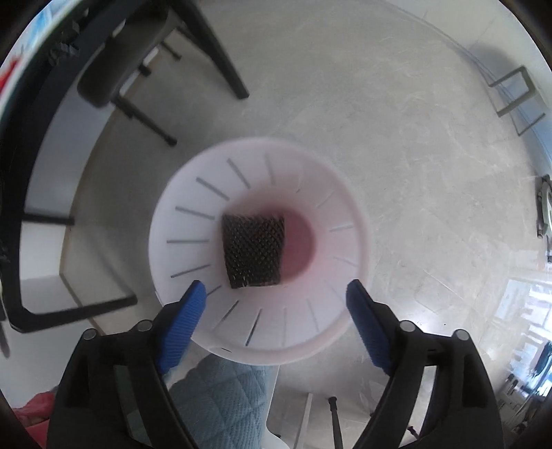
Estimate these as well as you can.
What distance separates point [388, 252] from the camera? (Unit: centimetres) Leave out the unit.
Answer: 64.1
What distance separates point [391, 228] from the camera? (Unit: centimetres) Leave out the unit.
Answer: 64.5
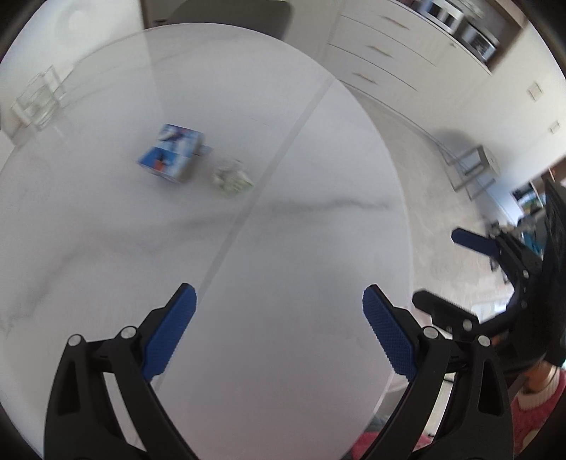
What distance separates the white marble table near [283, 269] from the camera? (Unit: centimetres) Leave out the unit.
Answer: 21.4
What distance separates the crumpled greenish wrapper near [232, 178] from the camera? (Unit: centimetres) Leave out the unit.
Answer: 21.8
